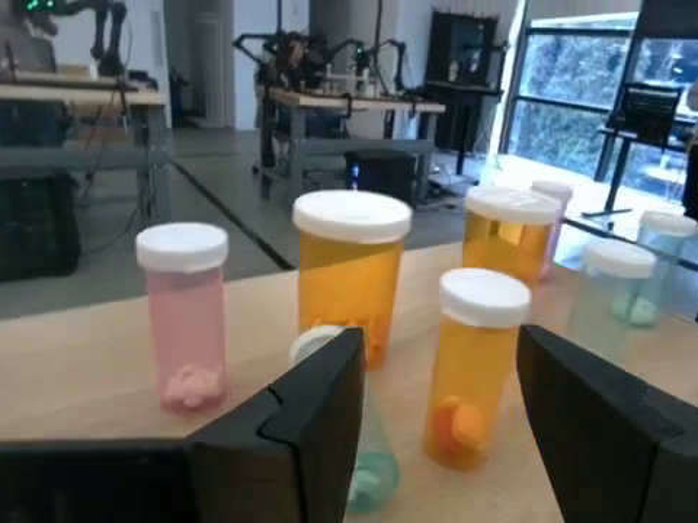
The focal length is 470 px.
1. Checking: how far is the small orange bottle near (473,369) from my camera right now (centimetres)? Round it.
14cm
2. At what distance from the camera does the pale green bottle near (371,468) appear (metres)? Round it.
0.15m
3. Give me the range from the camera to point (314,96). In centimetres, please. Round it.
311cm
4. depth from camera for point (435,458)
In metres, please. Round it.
0.15m
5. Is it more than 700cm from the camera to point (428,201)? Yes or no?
No
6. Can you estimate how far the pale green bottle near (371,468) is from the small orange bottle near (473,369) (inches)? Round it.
2in
